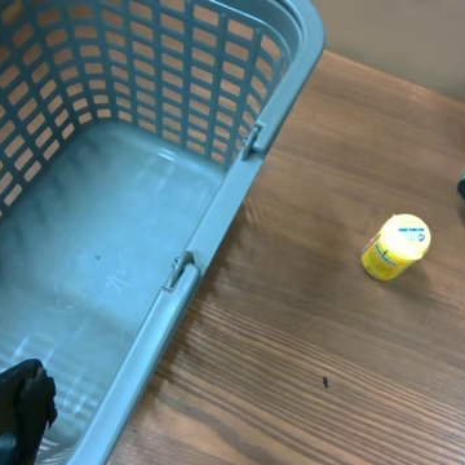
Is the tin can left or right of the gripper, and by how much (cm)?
15.3 to the right

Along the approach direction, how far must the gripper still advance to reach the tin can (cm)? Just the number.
35.4

